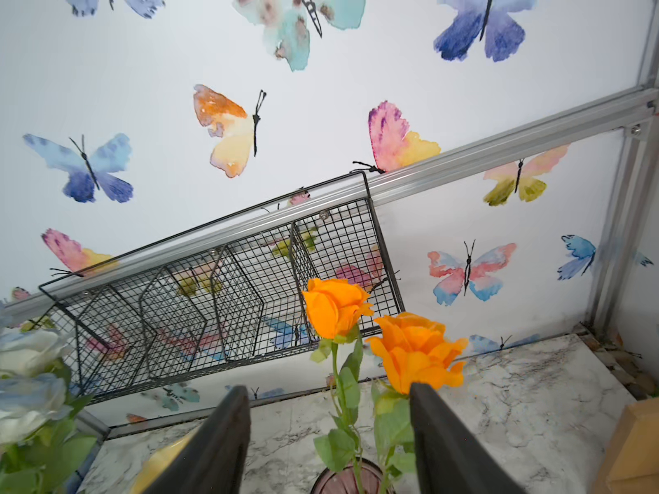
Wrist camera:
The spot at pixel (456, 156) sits 37.3 cm from the camera.
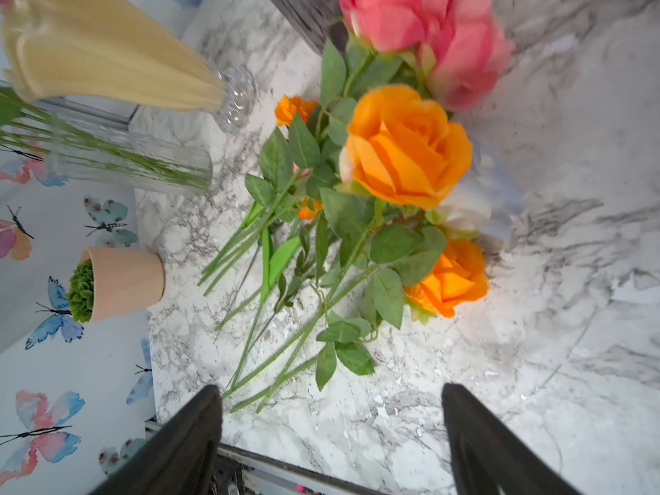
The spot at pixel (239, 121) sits 40.5 cm from the camera.
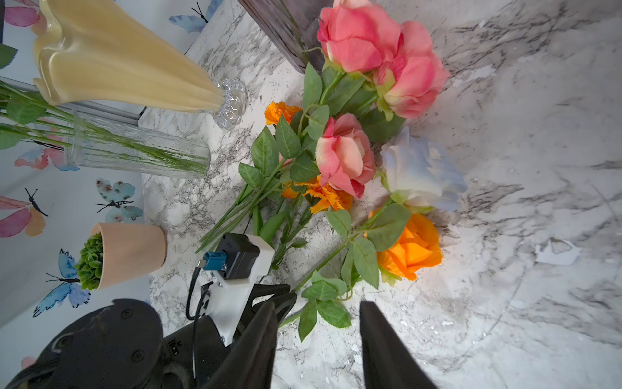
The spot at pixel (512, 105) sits 18.8 cm from the camera.
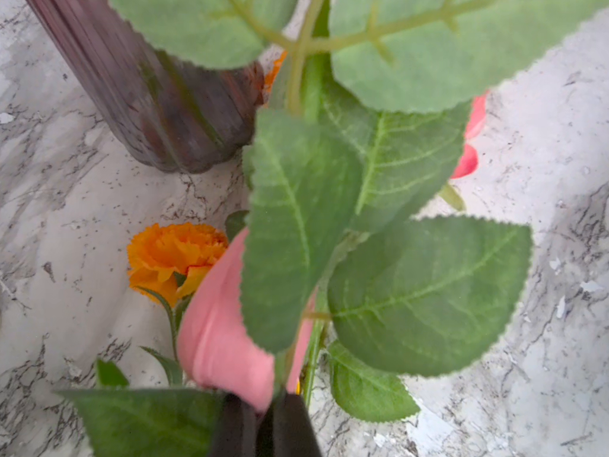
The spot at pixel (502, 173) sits 26.8 cm from the camera.
